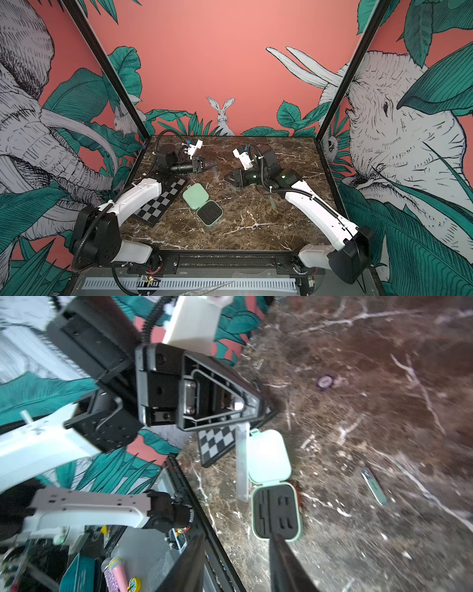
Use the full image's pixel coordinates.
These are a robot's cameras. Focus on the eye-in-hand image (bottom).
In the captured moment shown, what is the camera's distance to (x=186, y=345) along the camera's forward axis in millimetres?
149

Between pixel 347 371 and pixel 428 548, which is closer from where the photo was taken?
pixel 428 548

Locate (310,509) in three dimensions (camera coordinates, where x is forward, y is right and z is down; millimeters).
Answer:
(327, 150, 113)

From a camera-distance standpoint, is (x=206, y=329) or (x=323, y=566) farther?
(x=323, y=566)

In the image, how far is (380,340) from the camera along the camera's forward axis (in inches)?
13.66

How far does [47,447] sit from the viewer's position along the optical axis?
19.6 cm

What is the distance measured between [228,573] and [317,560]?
0.681 ft

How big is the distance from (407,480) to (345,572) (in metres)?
0.168

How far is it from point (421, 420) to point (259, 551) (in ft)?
1.208

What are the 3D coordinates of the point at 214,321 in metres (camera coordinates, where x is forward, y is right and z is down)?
(0.147, -0.017, -0.104)

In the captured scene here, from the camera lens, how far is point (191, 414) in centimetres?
14.8

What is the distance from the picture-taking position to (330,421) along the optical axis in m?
0.358

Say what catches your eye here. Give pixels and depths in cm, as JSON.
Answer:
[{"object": "small purple sticker", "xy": [325, 381], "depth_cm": 39.3}]

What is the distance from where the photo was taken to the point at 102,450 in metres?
0.208

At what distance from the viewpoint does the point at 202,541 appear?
0.297ft

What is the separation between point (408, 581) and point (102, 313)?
45.8cm

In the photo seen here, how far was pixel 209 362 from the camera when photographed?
13.2cm

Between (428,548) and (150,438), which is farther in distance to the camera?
(150,438)
